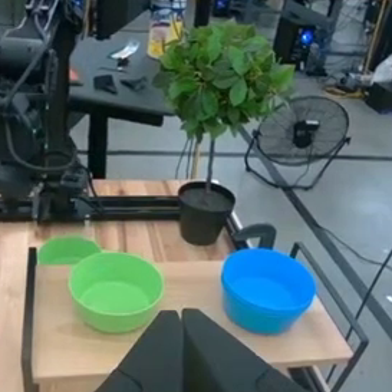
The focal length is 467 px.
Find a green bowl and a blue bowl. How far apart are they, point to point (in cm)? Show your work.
Green bowl: pixel (117, 290), depth ≈ 62.0 cm
Blue bowl: pixel (267, 288), depth ≈ 62.6 cm
Offset across the image ≈ 20.2 cm
Depth offset = 62.6 − 62.0 = 0.6 cm
Distance = √(offset across the image² + depth offset²) = √(20.2² + 0.6²) = 20.2 cm
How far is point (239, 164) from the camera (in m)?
3.11
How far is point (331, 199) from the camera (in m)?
2.84
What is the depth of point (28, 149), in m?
0.62
